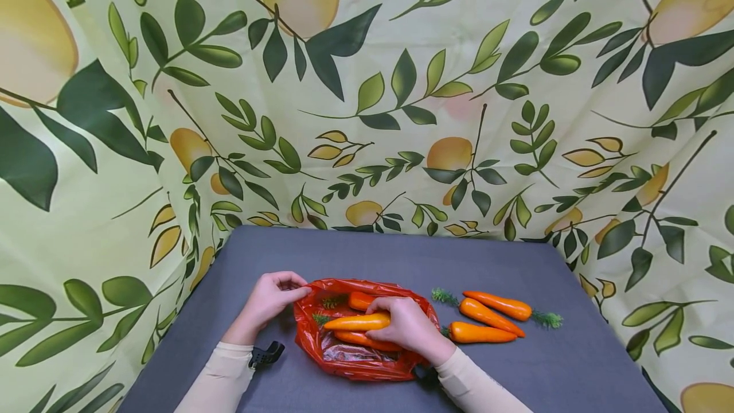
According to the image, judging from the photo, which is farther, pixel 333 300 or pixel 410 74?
pixel 333 300

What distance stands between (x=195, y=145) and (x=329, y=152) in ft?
0.990

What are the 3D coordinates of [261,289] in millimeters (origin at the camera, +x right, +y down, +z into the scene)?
(-200, 176, 513)

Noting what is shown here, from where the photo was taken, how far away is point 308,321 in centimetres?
52.5

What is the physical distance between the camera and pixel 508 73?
0.468 metres

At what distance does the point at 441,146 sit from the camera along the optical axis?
601mm

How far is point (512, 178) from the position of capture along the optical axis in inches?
26.87

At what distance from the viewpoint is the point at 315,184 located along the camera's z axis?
2.291 ft

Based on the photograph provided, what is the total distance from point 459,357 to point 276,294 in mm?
349

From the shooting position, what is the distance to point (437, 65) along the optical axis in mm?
473

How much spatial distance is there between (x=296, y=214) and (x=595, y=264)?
0.794 m

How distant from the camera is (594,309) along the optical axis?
64.4 centimetres

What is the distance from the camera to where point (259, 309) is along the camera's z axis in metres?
0.485

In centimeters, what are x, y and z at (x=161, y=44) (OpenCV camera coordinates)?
(-35.6, -31.4, 46.2)

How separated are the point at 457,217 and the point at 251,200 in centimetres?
60.7

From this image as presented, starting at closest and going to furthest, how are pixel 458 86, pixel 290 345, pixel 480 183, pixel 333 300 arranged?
pixel 458 86
pixel 290 345
pixel 333 300
pixel 480 183

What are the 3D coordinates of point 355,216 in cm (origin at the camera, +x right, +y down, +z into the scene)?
(-3.1, 3.0, 80.2)

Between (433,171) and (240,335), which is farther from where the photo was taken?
(433,171)

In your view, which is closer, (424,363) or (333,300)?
(424,363)

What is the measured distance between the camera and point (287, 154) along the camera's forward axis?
620 millimetres

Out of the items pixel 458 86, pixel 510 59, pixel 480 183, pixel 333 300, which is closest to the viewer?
pixel 510 59

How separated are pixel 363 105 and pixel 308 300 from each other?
46.5 centimetres

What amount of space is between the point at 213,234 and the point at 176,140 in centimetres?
25.3
